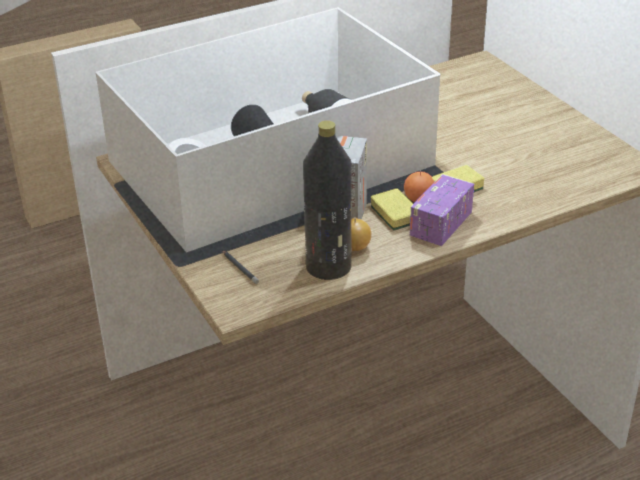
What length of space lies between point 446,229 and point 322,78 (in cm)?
64.7

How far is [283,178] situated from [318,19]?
521 mm

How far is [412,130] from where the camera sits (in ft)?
7.44

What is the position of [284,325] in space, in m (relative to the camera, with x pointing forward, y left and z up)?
(3.221, 0.106, -0.255)

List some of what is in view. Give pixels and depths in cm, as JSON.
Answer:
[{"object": "bottle", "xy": [327, 206], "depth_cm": 193.7}, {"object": "sponge", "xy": [392, 208], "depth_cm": 217.7}]

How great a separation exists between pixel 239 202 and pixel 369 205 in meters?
0.29

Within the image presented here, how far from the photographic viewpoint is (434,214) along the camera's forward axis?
6.836ft

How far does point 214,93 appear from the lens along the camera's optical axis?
2442 mm

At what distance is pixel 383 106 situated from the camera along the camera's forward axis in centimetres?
219.1

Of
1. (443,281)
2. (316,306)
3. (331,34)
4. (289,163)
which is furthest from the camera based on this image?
(443,281)

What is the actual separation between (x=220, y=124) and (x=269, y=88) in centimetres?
14.3

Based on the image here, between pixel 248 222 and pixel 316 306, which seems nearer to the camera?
pixel 316 306

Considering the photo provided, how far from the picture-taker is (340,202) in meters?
1.94

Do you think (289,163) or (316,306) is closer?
(316,306)

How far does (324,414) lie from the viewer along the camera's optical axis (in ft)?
9.58

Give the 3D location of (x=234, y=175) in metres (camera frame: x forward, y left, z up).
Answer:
(2.079, 0.165, 0.124)

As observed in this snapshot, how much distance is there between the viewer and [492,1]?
272.1 centimetres

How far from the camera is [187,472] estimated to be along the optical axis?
108.65 inches
